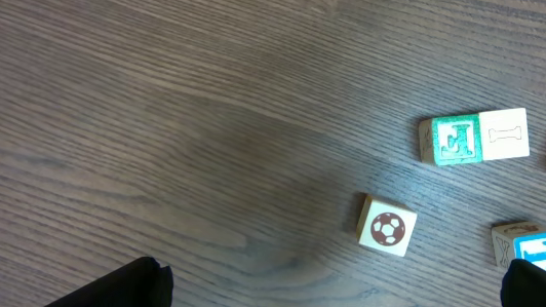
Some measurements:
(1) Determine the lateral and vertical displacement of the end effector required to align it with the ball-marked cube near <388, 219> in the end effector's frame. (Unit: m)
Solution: Shift 0.041 m to the right and 0.054 m down.
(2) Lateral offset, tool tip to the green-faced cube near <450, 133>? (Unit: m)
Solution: 0.080 m to the right or so.
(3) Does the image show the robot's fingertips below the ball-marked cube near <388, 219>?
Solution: Yes.
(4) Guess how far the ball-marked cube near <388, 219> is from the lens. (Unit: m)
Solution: Its depth is about 0.210 m.
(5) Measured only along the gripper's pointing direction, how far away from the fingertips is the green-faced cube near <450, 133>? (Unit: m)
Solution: 0.124 m along the approach axis.
